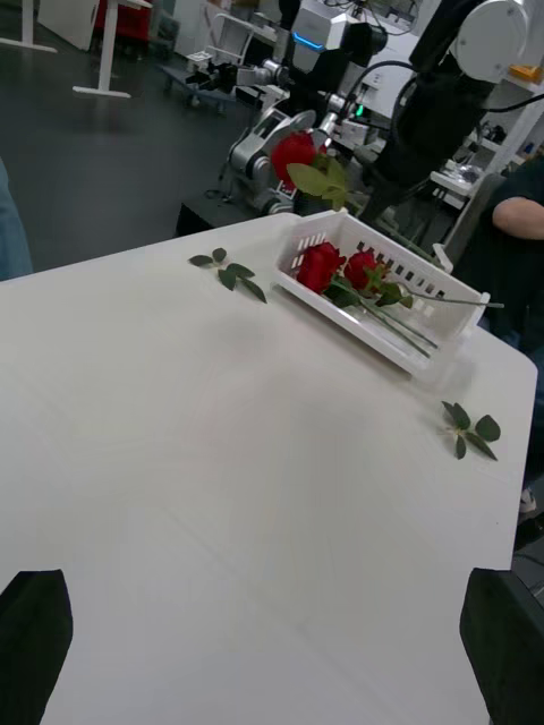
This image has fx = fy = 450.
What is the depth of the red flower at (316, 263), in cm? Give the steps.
Actual size: about 6.3 cm
Opposite edges: (304, 256), (333, 274)
Size in pixels = sqrt((333 - 304)^2 + (274 - 256)^2) = 34 px
Depth = focal length * actual size / size in pixels = 450 * 6.3 / 34 = 83.4 cm
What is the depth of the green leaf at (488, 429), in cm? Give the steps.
Actual size: about 4.2 cm
Opposite edges: (479, 420), (498, 439)
Size in pixels = sqrt((498 - 479)^2 + (439 - 420)^2) = 27 px
Depth = focal length * actual size / size in pixels = 450 * 4.2 / 27 = 70.0 cm
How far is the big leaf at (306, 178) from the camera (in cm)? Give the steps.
Actual size: about 6.6 cm
Opposite edges: (288, 169), (326, 189)
Size in pixels = sqrt((326 - 288)^2 + (189 - 169)^2) = 43 px
Depth = focal length * actual size / size in pixels = 450 * 6.6 / 43 = 69.1 cm
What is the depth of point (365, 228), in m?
0.942
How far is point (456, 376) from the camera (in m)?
0.833
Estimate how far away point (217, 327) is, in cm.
68.2
